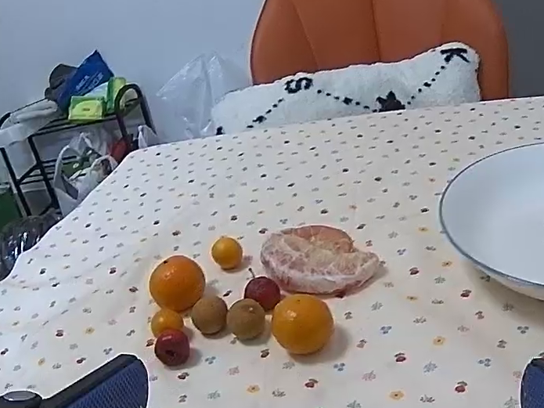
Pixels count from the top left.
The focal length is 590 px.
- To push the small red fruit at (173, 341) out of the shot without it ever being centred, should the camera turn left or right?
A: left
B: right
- B
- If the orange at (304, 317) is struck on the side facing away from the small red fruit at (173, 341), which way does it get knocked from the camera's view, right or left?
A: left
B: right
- A
